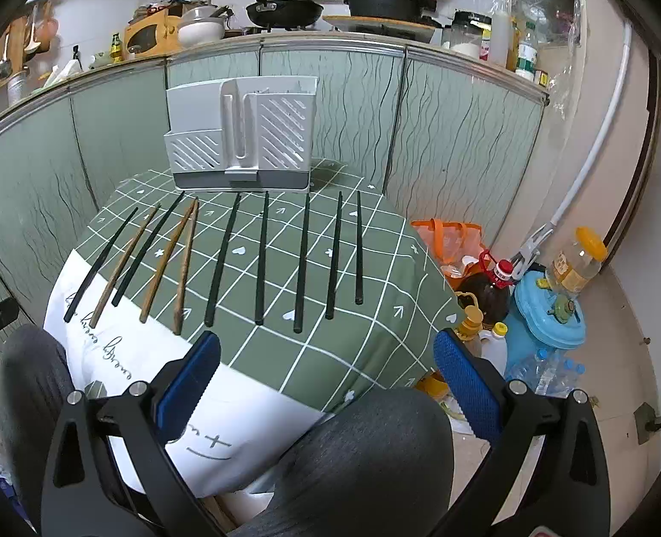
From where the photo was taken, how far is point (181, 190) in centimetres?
39.1

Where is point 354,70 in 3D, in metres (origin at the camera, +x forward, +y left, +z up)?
(0.599, -0.071, 0.567)

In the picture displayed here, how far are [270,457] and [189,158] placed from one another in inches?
16.57

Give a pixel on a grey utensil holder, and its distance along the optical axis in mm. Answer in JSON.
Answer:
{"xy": [242, 138], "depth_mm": 343}

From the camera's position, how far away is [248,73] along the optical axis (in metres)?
0.659

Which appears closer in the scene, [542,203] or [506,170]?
[542,203]

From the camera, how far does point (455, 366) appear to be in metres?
0.092

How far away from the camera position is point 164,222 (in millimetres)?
329

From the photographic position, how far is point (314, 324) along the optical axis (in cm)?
24.1

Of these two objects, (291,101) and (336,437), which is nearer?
(336,437)

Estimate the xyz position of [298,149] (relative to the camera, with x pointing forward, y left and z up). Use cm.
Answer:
(35.8, 4.6, 17.6)

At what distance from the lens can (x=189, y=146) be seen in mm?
338

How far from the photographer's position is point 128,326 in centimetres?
20.6

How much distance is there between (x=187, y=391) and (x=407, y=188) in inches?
32.77

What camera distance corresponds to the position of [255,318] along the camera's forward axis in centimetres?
23.8

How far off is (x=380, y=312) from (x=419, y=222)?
52.3 centimetres

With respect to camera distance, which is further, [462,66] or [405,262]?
[462,66]

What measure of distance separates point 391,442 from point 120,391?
0.229 meters

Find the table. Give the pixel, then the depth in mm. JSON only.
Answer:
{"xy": [370, 330], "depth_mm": 243}
